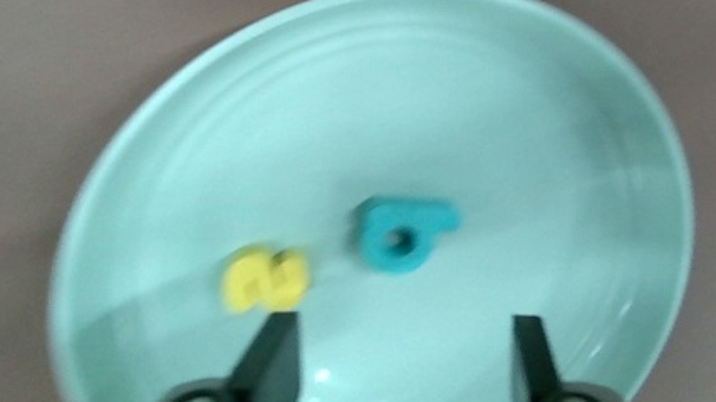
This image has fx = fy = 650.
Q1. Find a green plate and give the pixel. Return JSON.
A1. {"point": [616, 129]}

